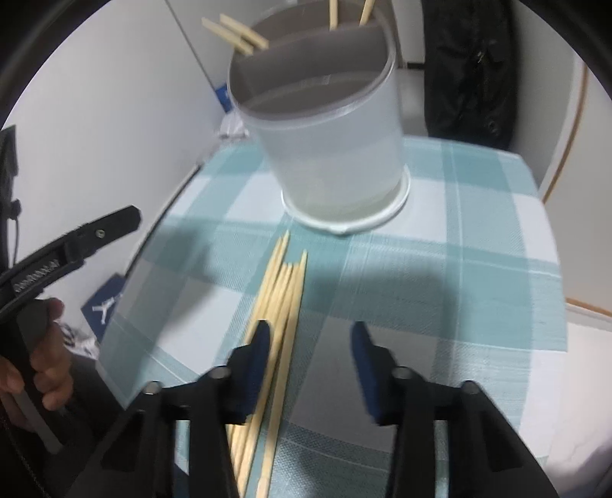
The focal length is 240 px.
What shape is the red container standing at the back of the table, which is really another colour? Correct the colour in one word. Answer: White
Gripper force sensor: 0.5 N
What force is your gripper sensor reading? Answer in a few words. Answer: It reads 0.5 N.
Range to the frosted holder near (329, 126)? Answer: ~0.105 m.
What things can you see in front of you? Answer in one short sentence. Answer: I can see a frosted container, several thin wooden sticks, a checked tablecloth, a hand and black gripper fingers.
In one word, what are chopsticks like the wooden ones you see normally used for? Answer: Eating
